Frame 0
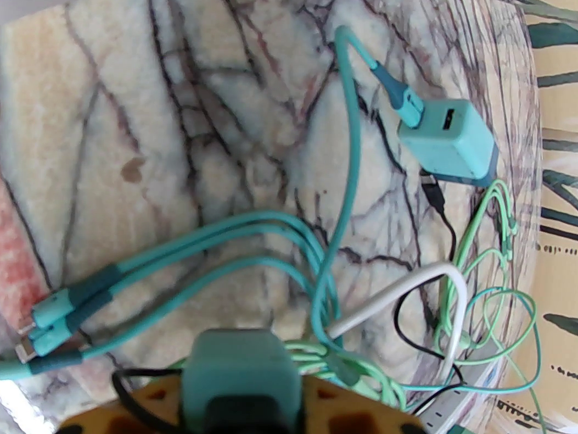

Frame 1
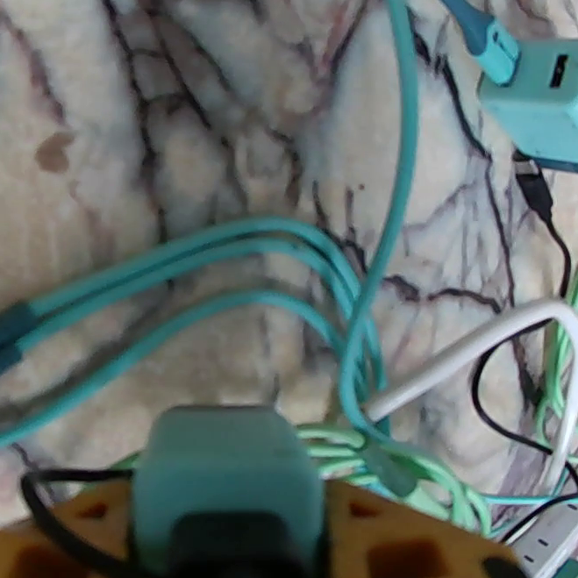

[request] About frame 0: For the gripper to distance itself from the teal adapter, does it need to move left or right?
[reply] left
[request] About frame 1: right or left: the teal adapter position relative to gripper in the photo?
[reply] right
